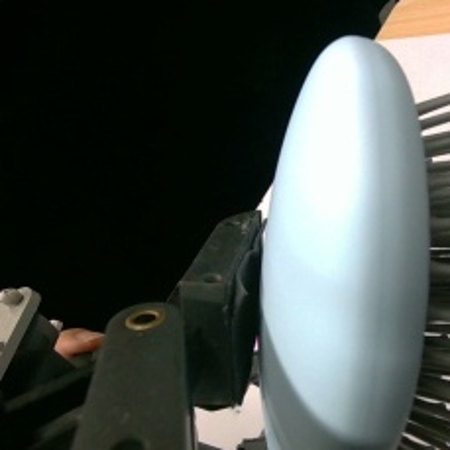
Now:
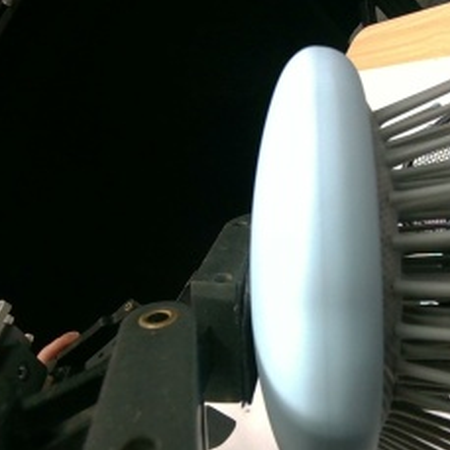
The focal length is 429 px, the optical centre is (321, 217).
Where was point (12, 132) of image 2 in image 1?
[25, 76]
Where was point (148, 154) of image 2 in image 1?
[163, 113]
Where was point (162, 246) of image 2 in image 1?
[169, 209]
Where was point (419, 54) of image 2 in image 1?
out of view
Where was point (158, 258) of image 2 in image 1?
[164, 220]
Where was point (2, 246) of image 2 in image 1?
[8, 193]
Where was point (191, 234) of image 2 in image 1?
[200, 200]
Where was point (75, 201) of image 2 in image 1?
[85, 154]
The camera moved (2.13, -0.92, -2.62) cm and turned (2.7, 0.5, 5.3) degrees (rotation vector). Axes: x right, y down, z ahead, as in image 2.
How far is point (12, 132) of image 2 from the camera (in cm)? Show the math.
Match in image 1: (25, 76)
Lens distortion: small
With the camera's turn undone = (25, 76) rotated by (-2.7, -0.5, -5.3) degrees = (12, 125)
Disparity in y = 125 − 132 = -7 px, too small to triangulate
Estimated depth ≈ 92.1 cm
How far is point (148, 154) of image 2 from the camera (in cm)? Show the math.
Match in image 1: (163, 113)
Lens distortion: small
With the camera's turn undone = (163, 113) rotated by (-2.7, -0.5, -5.3) degrees = (152, 149)
Disparity in y = 149 − 154 = -5 px, too small to triangulate
Estimated depth ≈ 109.7 cm
